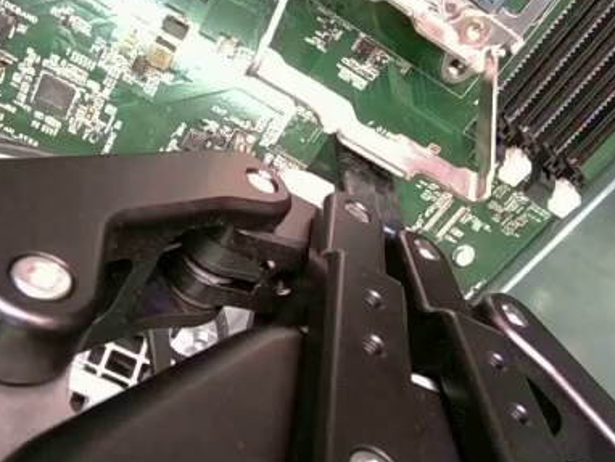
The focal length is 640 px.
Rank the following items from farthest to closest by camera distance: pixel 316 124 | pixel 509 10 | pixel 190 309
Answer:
pixel 316 124, pixel 509 10, pixel 190 309

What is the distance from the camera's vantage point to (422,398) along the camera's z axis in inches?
3.72

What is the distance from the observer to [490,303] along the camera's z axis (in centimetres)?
12.7

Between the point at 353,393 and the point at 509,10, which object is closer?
the point at 353,393

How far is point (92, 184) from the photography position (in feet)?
0.303

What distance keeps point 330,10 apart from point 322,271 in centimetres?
10.6

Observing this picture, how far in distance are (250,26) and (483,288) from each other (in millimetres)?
126

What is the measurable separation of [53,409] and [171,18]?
0.142 m

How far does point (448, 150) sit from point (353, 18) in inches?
2.06

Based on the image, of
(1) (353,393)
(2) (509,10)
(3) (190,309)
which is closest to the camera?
(1) (353,393)

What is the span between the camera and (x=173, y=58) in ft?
0.637

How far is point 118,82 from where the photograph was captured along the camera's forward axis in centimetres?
19.9

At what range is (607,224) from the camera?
0.655ft

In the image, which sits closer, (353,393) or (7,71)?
(353,393)

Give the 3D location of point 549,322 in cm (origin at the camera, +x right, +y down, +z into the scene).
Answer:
(7.7, 2.9, 20.1)

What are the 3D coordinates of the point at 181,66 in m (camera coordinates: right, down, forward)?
(-0.038, -0.050, 0.195)

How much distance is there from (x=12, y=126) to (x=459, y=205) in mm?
150

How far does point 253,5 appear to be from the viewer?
0.185m

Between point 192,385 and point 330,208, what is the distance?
6.3 centimetres

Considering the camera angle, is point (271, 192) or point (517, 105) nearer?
point (271, 192)

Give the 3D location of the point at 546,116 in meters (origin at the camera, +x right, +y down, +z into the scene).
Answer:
(0.073, -0.035, 0.196)

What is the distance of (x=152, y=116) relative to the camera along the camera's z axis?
0.204 meters

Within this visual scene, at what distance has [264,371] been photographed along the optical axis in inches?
3.24
